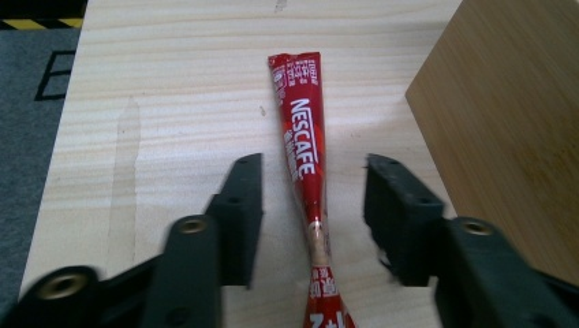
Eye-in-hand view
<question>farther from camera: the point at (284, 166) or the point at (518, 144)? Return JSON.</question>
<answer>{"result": "point at (284, 166)"}</answer>
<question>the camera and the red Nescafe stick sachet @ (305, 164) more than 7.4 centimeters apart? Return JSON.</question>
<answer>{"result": true}</answer>
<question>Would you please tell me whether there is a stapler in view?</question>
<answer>No, there is no stapler in view.</answer>
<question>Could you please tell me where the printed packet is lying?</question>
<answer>On the pale wooden surface</answer>
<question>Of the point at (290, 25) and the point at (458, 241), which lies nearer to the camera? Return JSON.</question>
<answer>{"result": "point at (458, 241)"}</answer>
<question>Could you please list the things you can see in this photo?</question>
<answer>I can see a red Nescafe stick sachet, a pale wooden surface, a brown wooden object at the right, two black gripper fingers, and a grey floor with yellow and black striped tape.</answer>
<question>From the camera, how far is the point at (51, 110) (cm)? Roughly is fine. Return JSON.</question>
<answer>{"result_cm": 83}</answer>
